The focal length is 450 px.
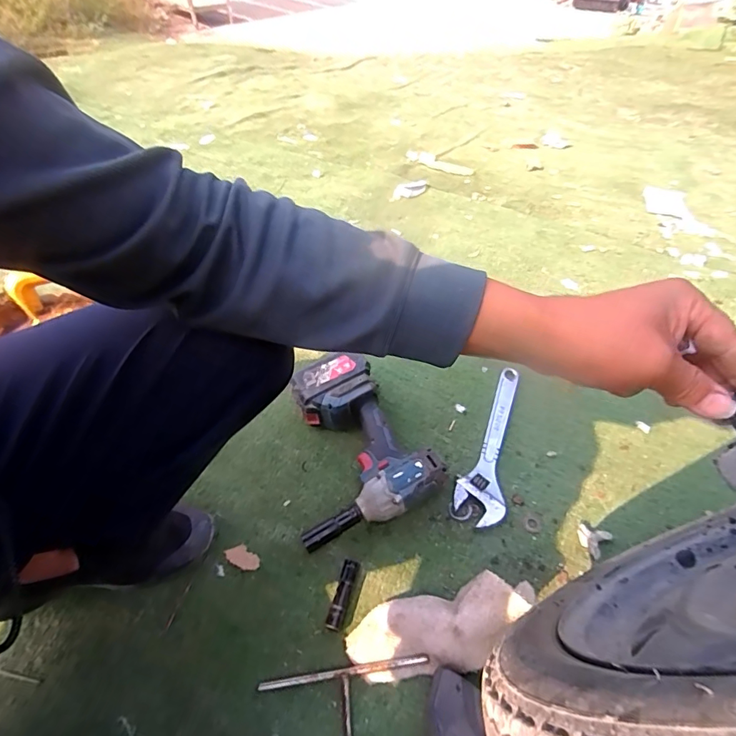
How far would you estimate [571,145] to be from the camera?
5.879ft

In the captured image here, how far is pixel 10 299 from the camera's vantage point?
0.559 metres

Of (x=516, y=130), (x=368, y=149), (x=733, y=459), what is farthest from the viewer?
(x=516, y=130)

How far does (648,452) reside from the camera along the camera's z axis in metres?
0.680

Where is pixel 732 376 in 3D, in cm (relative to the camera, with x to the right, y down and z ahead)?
(23.2, 0.5, 28.9)

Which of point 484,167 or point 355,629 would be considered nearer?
point 355,629

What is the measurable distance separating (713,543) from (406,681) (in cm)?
33.4

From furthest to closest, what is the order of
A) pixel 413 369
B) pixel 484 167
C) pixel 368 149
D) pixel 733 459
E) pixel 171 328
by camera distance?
pixel 368 149, pixel 484 167, pixel 413 369, pixel 171 328, pixel 733 459

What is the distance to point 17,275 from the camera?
1.797 feet

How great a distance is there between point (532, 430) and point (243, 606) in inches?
18.62

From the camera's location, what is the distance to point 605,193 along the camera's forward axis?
1391mm

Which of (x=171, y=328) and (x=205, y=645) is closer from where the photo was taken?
(x=171, y=328)

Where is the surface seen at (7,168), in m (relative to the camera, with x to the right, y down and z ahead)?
(-0.156, -0.086, 0.196)

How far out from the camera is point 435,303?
1.002 feet

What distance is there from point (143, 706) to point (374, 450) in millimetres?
382

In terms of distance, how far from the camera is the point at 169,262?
0.273m

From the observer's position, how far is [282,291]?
1.015 feet

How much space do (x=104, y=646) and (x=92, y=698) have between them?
0.054 metres

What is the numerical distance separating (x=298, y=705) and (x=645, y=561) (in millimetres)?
378

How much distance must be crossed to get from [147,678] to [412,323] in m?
0.504

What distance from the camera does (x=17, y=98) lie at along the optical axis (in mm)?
207

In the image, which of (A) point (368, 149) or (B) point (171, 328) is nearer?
(B) point (171, 328)

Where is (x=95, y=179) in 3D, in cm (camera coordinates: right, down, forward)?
(-13.6, -9.4, 22.6)
